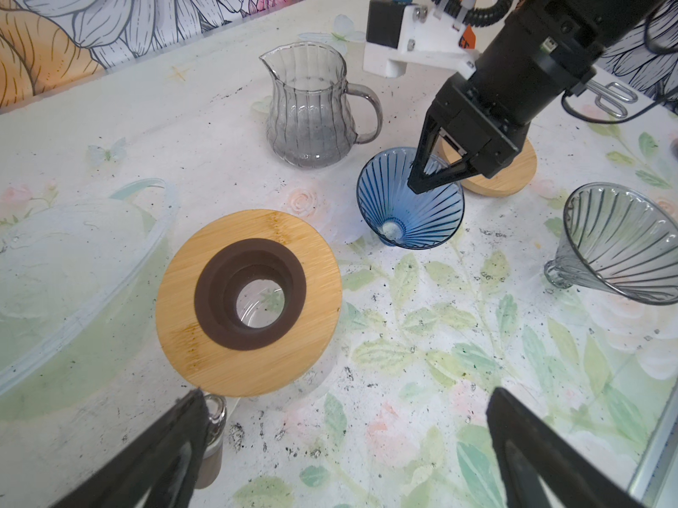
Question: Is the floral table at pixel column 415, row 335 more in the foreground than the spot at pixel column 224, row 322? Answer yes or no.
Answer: no

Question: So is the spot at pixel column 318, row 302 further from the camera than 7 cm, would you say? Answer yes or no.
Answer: yes

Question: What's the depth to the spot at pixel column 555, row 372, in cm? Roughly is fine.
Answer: about 27 cm

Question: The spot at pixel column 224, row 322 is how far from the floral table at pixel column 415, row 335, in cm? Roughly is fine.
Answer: about 18 cm

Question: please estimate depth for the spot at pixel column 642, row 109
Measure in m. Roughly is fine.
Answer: about 0.43 m

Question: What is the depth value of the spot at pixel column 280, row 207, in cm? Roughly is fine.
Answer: about 33 cm

